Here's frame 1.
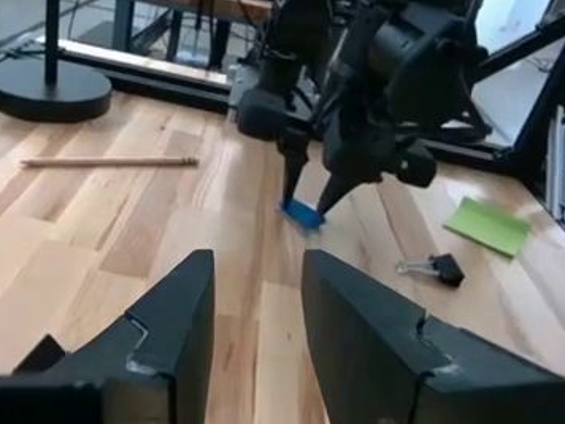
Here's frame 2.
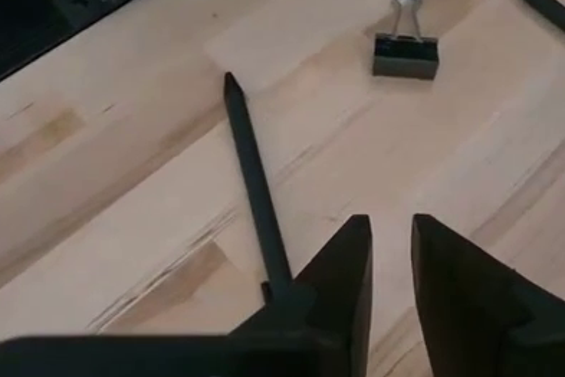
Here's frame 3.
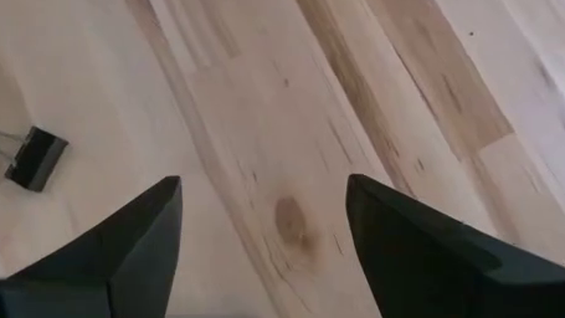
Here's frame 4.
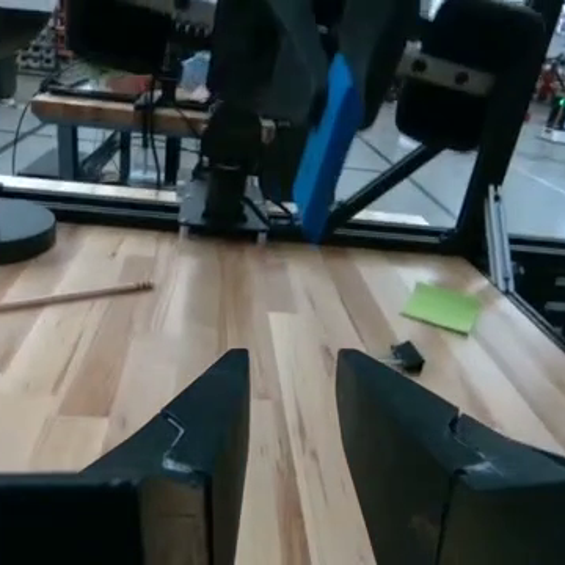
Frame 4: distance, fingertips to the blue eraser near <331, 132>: 7.2 cm
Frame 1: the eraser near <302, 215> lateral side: Right
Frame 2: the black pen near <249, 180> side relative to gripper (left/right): Left
